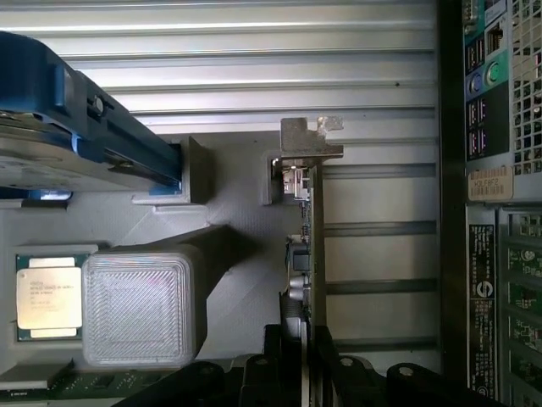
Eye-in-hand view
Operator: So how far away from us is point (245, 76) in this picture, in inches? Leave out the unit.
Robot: 9.0
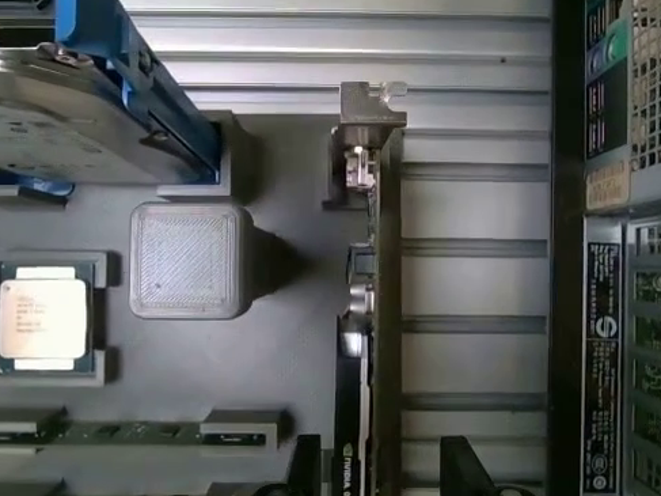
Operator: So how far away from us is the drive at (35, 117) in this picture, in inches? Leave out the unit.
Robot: 6.3
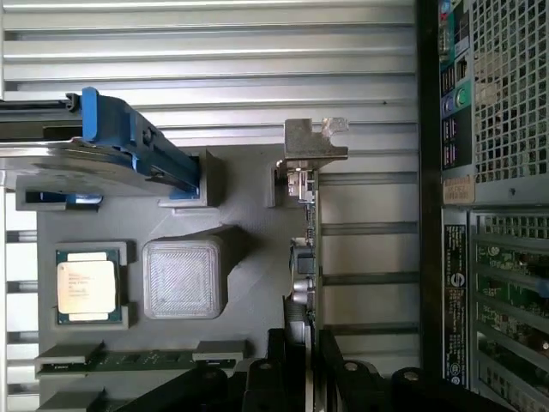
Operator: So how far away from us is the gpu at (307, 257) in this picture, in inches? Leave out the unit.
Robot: 5.8
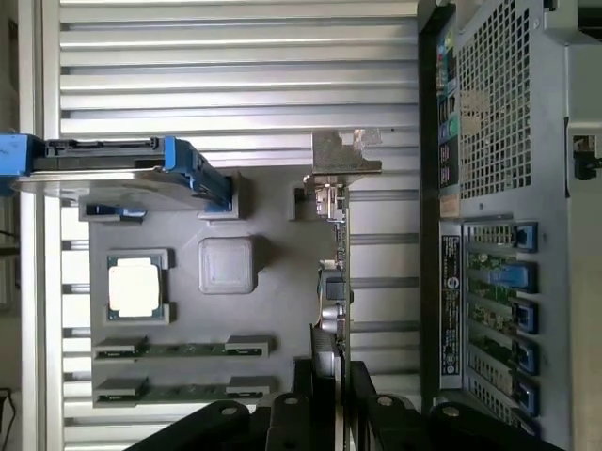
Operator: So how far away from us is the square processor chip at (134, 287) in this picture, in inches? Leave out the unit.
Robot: 12.2
